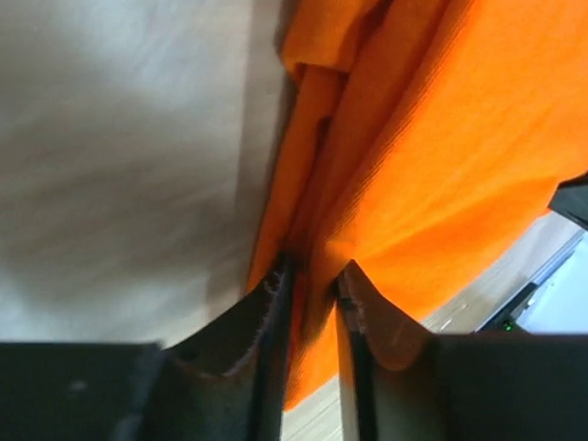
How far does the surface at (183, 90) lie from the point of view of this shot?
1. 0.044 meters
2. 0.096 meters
2. 0.096 meters
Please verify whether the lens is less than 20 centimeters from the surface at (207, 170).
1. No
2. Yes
2. Yes
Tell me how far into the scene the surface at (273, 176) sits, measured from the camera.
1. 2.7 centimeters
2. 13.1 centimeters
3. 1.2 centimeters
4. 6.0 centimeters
2. 13.1 centimeters
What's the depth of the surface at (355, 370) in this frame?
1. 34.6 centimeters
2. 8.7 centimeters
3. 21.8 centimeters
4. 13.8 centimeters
2. 8.7 centimeters
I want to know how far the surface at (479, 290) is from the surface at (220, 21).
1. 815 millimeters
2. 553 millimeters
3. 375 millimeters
3. 375 millimeters
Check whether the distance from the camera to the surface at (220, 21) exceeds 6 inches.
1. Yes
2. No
2. No
